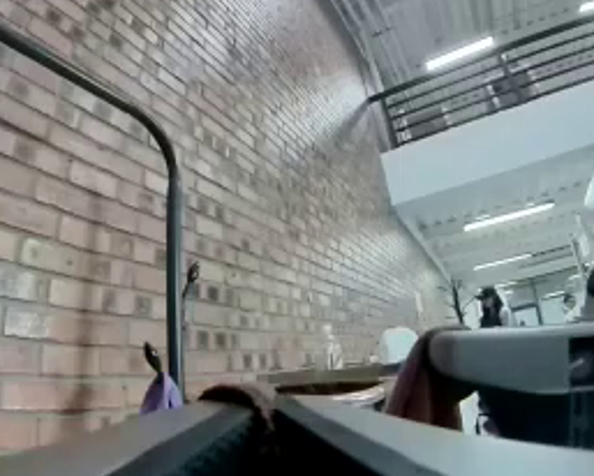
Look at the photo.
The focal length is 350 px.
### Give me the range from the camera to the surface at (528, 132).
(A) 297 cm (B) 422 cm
A

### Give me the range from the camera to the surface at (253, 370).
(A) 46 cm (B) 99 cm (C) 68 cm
B

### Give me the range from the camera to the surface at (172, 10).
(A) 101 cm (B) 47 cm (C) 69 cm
A

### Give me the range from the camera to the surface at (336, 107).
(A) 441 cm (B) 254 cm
B

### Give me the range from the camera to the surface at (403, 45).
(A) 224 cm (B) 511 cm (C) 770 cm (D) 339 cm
B

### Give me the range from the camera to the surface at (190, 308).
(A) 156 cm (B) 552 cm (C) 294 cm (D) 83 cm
D

